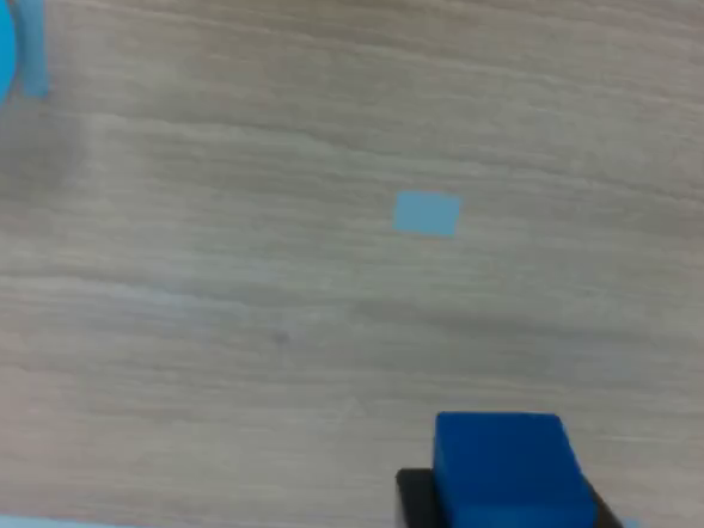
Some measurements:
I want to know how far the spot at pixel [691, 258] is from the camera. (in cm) 32.6 centimetres.
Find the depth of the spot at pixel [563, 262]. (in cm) Looks like 32.5 centimetres.
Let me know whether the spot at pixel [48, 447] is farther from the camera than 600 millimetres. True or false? false
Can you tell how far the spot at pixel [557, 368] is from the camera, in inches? The camera is 14.1 inches from the spot at pixel [557, 368].
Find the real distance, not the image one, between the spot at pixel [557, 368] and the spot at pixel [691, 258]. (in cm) Roughly 7.9 centimetres.
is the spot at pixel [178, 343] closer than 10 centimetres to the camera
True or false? false
